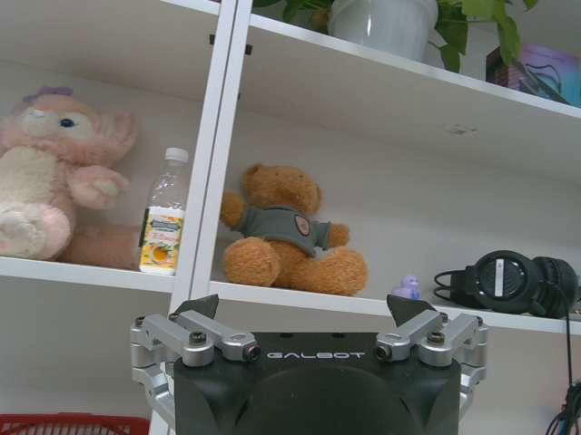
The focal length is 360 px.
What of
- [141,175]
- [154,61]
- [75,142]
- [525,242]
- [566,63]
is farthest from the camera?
[525,242]

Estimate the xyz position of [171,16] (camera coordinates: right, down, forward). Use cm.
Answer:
(-15.1, -26.3, 45.4)

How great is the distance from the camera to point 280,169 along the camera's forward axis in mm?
598

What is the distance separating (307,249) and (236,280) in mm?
155

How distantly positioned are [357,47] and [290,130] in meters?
0.236

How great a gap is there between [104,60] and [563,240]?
102.3cm

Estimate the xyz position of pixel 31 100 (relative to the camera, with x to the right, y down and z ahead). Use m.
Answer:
(-0.389, -0.183, 0.532)

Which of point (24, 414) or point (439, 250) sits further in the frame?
point (439, 250)

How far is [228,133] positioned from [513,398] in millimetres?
780

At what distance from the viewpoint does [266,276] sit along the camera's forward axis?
42.9 centimetres

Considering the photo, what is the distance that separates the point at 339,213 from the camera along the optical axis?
701 millimetres

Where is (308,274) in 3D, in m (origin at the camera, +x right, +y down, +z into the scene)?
(0.029, 0.076, 0.503)

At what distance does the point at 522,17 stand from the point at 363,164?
1.707 ft

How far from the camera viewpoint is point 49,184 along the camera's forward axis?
47.4cm

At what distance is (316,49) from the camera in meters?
0.484

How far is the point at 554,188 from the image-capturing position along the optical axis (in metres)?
0.843

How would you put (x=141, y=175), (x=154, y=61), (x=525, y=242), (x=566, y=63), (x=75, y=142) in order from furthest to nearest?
(x=525, y=242), (x=566, y=63), (x=141, y=175), (x=154, y=61), (x=75, y=142)

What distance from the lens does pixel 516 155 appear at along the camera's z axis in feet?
2.423

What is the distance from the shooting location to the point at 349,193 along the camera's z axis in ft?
2.332

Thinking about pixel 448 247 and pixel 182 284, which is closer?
pixel 182 284

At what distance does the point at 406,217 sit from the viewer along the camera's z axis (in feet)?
2.412

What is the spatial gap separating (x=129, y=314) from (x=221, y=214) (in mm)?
235

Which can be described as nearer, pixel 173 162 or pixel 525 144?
pixel 173 162
